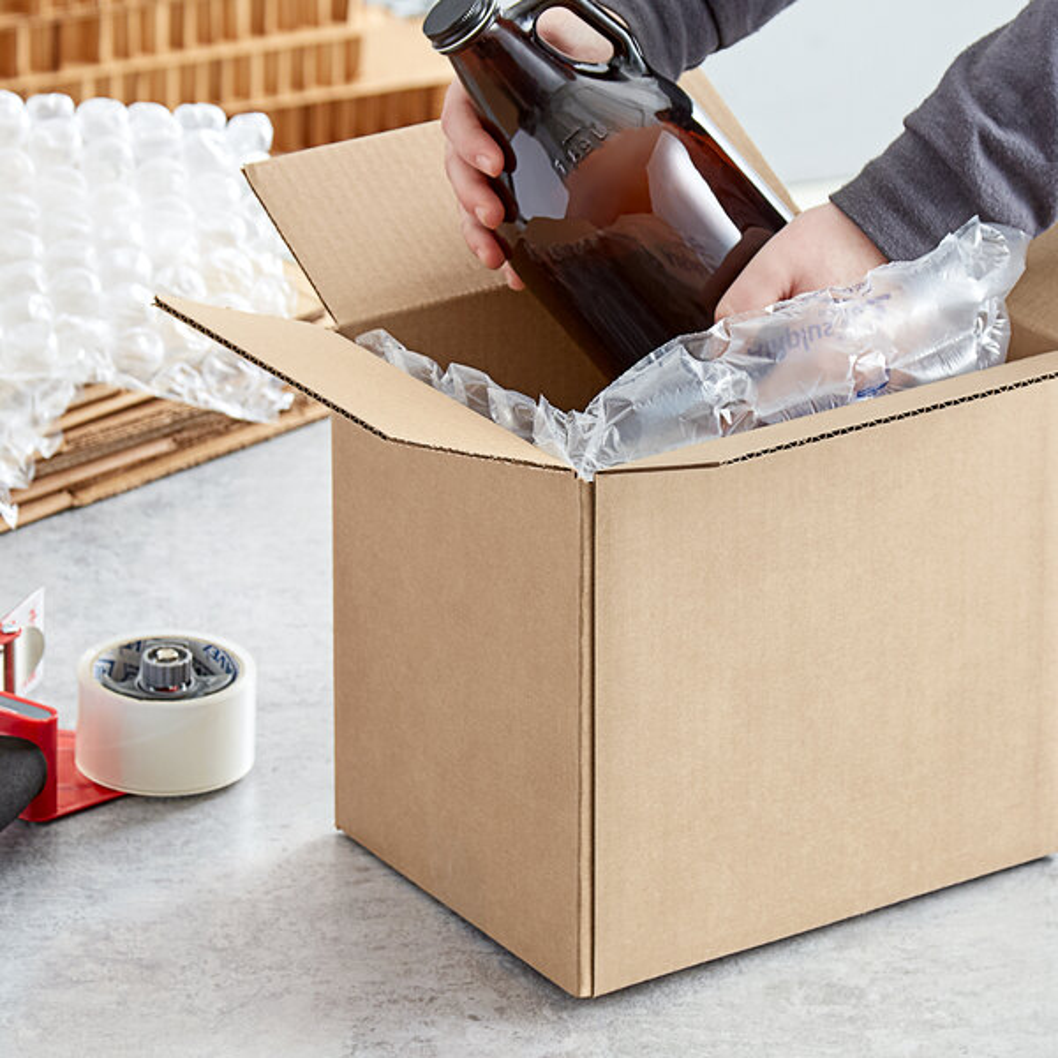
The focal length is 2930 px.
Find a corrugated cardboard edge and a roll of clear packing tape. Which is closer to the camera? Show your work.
Corrugated cardboard edge: at (588, 739), depth ≈ 141.5 cm
Roll of clear packing tape: at (166, 715), depth ≈ 164.2 cm
Comparison: 141.5 < 164.2
Answer: corrugated cardboard edge
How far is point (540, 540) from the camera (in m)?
1.41
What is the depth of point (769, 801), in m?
1.48
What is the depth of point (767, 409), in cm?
143.5
